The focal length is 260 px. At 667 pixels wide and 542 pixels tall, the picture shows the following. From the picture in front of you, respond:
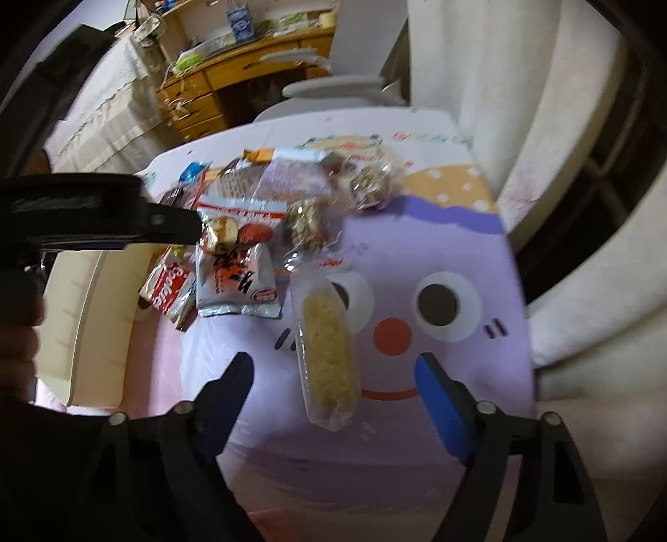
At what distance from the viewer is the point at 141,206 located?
0.073m

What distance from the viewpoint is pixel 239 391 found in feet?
0.322

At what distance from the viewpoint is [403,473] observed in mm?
158

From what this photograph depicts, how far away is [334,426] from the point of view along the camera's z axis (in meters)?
0.136

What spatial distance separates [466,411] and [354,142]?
35.8 centimetres

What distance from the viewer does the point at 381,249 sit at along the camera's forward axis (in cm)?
24.4

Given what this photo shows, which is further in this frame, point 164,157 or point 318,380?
point 164,157

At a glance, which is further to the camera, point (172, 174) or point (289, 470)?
point (172, 174)

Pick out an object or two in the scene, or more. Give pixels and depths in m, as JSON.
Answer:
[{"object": "wooden desk", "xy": [195, 96], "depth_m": 0.889}, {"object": "grey chair", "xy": [333, 87], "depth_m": 0.416}]

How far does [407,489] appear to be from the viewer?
0.495 feet

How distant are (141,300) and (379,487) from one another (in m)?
0.342

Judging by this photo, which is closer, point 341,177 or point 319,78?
point 341,177

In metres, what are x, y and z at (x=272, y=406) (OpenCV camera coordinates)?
(-0.053, 0.102, 0.196)

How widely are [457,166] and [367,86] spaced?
33.9 cm

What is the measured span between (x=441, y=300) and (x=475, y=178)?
0.181 m

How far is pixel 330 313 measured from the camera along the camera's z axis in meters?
0.168

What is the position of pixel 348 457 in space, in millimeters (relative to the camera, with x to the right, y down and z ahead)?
(11, 136, 170)

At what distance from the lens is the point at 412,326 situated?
0.684 ft
